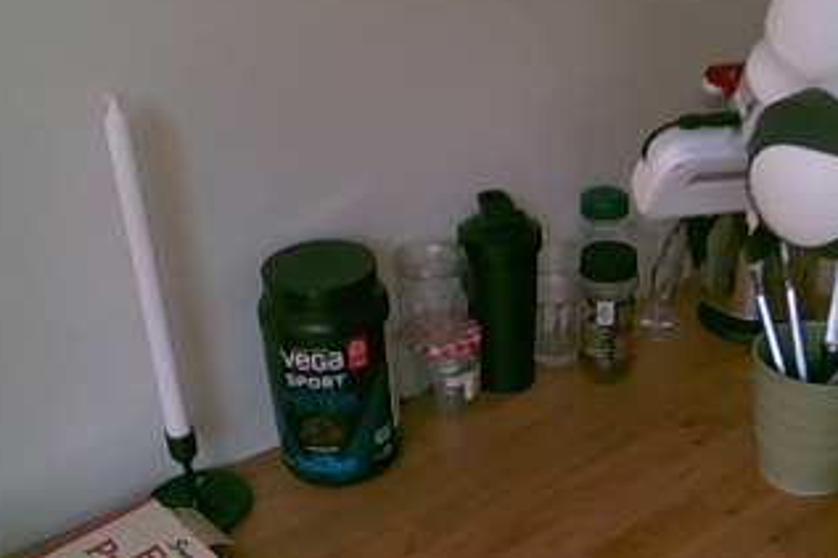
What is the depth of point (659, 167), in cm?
75.9
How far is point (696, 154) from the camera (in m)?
0.75
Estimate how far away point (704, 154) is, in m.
0.75
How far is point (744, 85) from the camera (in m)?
0.72
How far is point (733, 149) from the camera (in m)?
0.75
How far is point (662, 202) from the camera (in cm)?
78.9
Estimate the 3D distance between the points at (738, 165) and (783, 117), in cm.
17.5
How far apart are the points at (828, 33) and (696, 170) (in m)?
0.15
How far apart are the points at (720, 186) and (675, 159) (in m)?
0.06
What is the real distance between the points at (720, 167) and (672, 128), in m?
0.05
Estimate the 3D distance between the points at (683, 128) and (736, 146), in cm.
4.5
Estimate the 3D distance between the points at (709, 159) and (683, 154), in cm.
2.1
